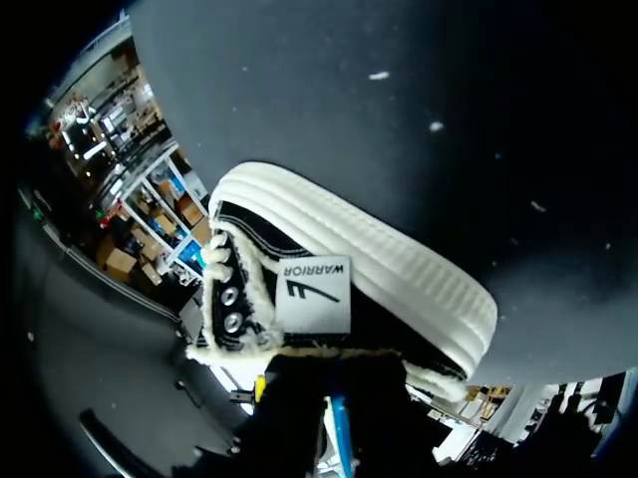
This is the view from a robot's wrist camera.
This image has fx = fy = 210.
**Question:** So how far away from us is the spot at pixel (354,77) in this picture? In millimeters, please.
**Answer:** Its depth is about 50 mm.

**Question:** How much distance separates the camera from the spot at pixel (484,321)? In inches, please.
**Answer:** It's about 2.9 in away.

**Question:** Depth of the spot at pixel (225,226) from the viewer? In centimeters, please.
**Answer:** I'd say 13.6 cm.

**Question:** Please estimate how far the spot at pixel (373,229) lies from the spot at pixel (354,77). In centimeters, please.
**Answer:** That's roughly 7.0 cm.

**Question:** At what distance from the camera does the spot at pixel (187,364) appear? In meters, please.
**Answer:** 2.847 m.

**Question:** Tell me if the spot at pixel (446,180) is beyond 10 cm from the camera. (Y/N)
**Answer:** N.

